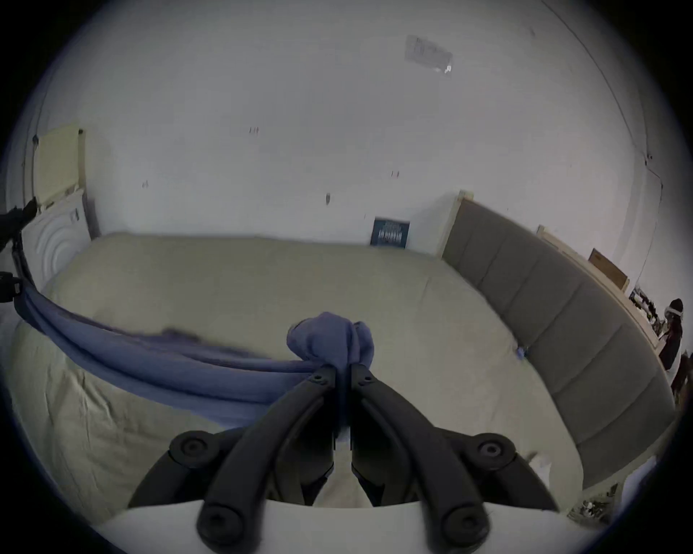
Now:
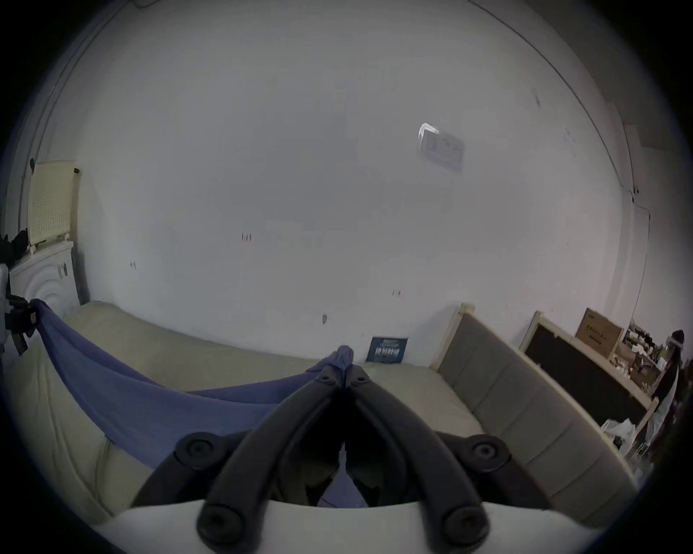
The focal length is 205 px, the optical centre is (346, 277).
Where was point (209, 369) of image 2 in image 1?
[218, 250]
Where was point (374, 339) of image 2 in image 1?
[376, 221]
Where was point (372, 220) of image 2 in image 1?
[368, 108]
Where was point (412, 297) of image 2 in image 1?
[411, 181]
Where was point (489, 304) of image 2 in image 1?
[489, 203]
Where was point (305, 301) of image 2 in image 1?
[309, 182]
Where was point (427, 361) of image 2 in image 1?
[432, 249]
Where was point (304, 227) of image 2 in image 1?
[307, 115]
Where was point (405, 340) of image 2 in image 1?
[407, 224]
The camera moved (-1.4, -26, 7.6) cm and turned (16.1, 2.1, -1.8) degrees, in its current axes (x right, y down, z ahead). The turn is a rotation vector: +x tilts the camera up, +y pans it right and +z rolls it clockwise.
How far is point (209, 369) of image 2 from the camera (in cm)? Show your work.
Same point in image 1: (218, 250)
Lens distortion: too large to triangulate
Depth ≈ 58.3 cm
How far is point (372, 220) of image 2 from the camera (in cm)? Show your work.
Same point in image 1: (368, 108)
Lens distortion: too large to triangulate
Depth ≈ 72.2 cm
